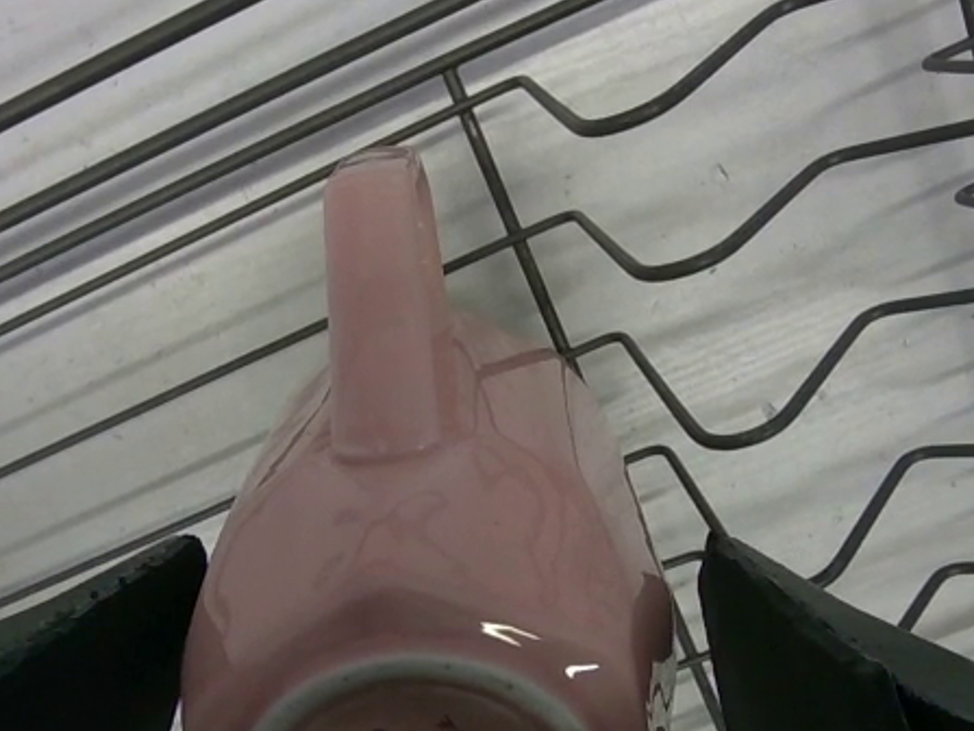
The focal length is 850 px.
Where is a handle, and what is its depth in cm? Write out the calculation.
Position in the image: (394, 397)
Edge pixels: (329, 305), (447, 301)
Apparent span = √((447 − 329)² + (305 − 301)²) = 118 px
Actual span ≈ 1.8 cm
Depth = focal length × actual span ÷ apparent span = 850 × 1.8 ÷ 118 = 13.0 cm
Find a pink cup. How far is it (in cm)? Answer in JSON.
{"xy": [431, 664], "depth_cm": 10.0}
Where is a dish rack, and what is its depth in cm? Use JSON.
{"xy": [848, 431], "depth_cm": 23.7}
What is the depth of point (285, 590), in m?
0.11
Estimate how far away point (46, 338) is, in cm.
22.4
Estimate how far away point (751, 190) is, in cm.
21.6
